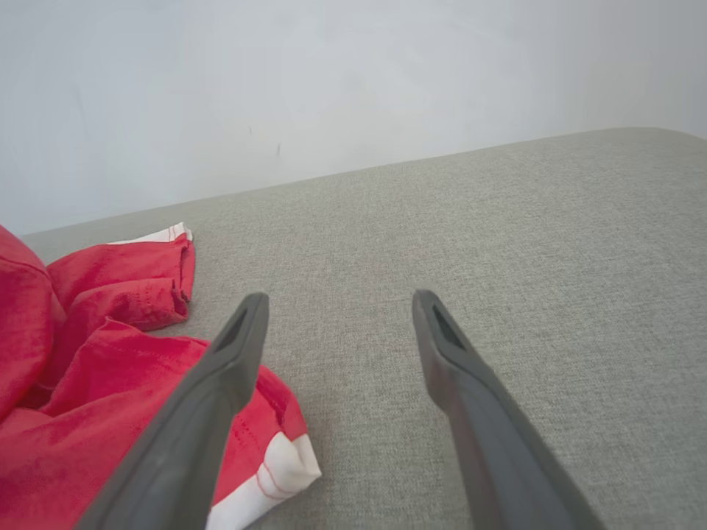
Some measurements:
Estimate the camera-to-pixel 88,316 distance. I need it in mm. Approx. 202 millimetres.
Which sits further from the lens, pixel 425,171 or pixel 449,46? Pixel 449,46.
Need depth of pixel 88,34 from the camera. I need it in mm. Approx. 504 millimetres.
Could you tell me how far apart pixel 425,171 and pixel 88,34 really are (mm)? Approx. 508 millimetres.
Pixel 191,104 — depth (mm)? Approx. 553 millimetres.
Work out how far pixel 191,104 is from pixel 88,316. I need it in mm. Approx. 450 millimetres.
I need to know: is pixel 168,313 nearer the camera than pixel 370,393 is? No.
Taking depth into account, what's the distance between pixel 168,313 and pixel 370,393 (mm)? Approx. 133 millimetres.
